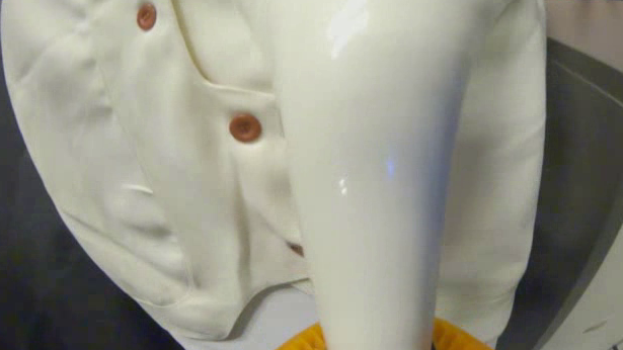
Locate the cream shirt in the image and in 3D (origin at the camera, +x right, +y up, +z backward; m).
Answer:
[115,92], at (-0.115, 0.053, -0.161)

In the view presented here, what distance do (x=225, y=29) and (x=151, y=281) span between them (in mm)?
225

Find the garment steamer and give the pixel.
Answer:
(381,144)

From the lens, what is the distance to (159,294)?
0.815 feet

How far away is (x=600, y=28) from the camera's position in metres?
0.133

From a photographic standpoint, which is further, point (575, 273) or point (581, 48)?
point (575, 273)

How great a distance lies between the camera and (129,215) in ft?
0.688

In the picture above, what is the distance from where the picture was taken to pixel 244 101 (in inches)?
5.83

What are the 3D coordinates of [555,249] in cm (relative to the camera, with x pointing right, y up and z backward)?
(16.6, -6.0, -17.8)

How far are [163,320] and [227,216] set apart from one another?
19.6cm

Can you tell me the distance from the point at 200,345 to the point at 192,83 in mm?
306

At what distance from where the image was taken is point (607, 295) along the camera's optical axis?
16.8cm

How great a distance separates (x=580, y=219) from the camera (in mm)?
141

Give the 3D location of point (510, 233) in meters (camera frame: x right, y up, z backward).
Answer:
(0.097, -0.033, -0.141)

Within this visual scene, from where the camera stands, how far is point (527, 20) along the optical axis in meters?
0.103

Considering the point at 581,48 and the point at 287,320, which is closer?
the point at 581,48

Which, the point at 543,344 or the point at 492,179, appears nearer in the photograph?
the point at 492,179

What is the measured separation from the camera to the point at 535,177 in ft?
0.420

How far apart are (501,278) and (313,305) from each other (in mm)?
125
